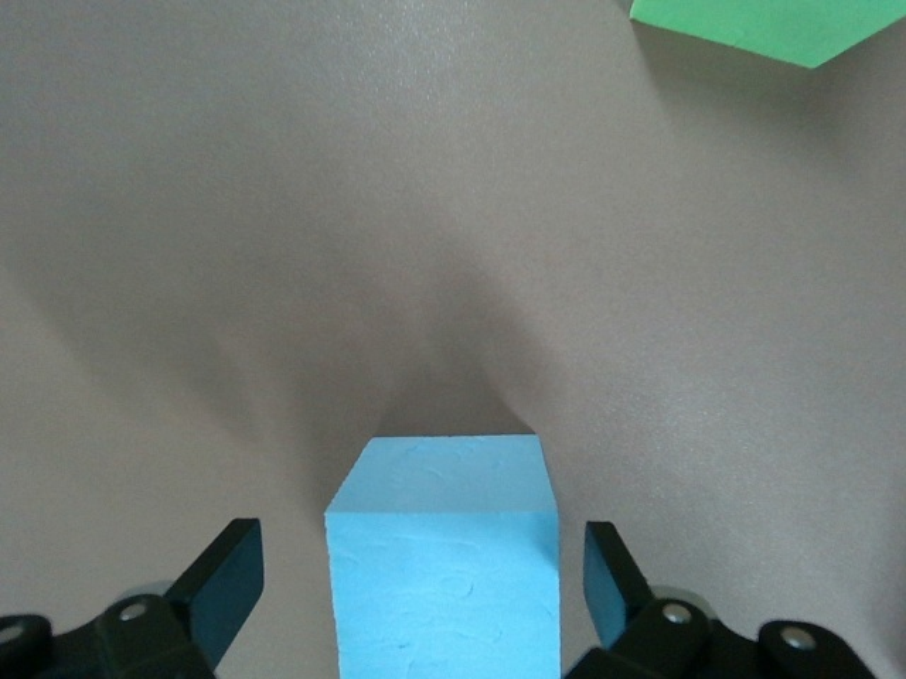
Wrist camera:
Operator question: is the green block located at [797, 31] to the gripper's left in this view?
no
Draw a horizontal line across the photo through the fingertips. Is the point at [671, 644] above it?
no
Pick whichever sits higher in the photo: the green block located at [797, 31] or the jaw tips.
the green block located at [797, 31]
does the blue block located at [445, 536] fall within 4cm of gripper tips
yes
